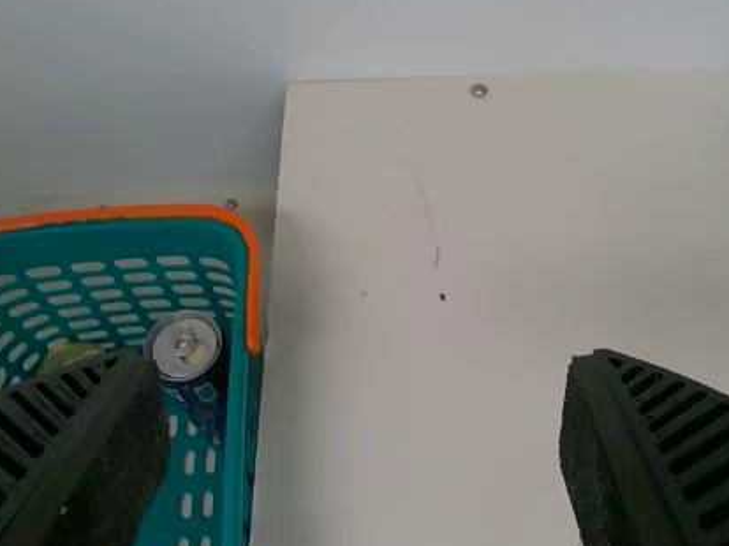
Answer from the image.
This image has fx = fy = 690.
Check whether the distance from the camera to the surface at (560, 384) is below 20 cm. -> No.
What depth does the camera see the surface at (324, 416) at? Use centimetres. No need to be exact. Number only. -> 46
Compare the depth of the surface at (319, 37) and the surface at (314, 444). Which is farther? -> surface at (319, 37)
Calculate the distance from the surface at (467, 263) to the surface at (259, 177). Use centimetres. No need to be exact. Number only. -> 29
